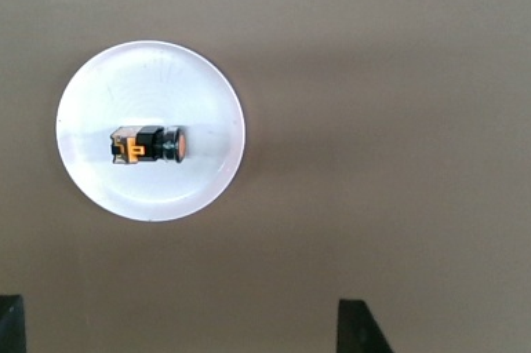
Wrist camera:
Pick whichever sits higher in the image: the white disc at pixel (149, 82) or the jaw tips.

the white disc at pixel (149, 82)

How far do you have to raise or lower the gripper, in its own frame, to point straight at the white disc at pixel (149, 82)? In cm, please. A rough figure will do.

up: 5 cm

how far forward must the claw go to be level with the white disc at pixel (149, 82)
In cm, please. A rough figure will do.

~37 cm

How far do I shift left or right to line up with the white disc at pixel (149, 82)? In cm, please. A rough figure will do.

left: 6 cm

